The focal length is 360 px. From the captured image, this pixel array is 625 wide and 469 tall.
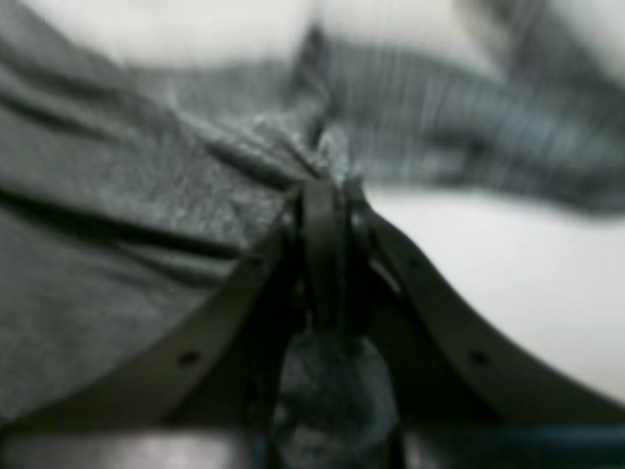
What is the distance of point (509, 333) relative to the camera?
0.172 metres

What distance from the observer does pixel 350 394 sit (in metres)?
0.145

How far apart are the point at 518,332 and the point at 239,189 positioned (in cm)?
15.4

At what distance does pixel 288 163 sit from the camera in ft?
0.539

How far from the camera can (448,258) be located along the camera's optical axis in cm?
17.9

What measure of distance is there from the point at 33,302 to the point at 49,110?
89 millimetres

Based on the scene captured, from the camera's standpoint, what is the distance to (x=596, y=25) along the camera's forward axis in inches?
8.48

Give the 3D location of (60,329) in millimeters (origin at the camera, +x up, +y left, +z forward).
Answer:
(-39, 102, 152)

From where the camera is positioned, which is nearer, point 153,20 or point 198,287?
point 198,287

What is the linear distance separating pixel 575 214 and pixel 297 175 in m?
0.150

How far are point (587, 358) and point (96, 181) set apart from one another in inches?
9.99

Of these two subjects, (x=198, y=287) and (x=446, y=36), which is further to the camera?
(x=446, y=36)

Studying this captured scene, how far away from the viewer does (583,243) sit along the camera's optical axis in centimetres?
18.2

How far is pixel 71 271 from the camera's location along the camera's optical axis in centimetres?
16.0

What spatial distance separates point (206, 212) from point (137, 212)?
0.030 meters

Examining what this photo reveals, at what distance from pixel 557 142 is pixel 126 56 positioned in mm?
221

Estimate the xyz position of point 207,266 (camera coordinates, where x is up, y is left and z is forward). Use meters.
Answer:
(-0.013, 0.044, 0.154)

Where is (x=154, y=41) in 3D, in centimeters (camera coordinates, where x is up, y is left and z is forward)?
(10.5, 8.5, 20.0)

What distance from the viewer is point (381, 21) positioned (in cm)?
20.8

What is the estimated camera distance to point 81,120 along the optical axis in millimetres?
176
